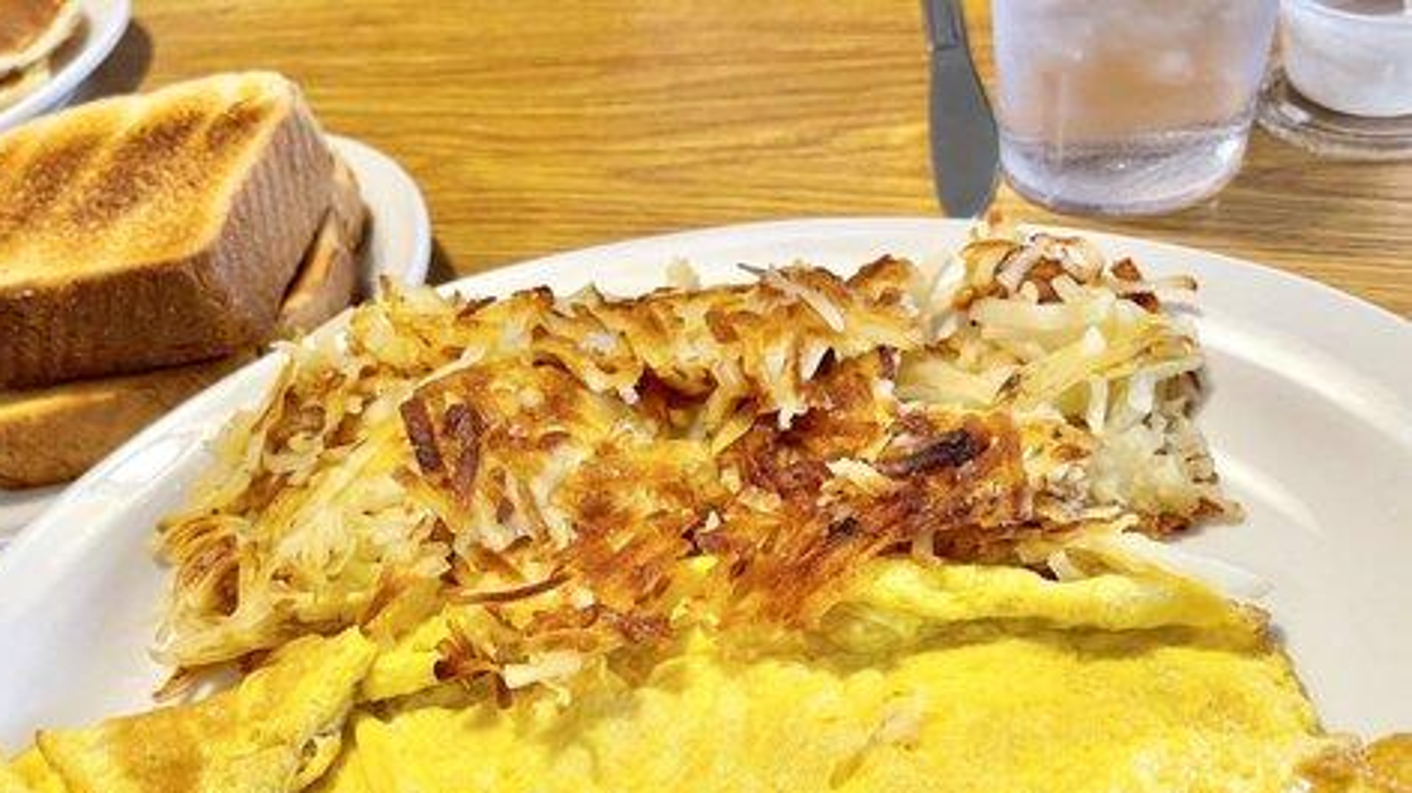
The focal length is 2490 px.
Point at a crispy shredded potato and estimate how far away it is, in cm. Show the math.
Position in the image: (680, 453)
Endpoints: (169, 543), (1201, 363)
Span in pixels = sqrt((1201 - 169)**2 + (543 - 363)**2) = 1048 px
Actual span ~ 17.5 cm
Depth = focal length * actual span / span in pixels = 2490 * 17.5 / 1048 = 41.6 cm
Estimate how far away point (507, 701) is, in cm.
38.9
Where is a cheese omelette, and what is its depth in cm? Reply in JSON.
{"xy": [695, 716], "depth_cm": 38.0}
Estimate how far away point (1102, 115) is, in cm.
52.2
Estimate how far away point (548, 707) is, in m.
0.39
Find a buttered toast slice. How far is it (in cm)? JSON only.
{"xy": [139, 399], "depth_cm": 51.8}
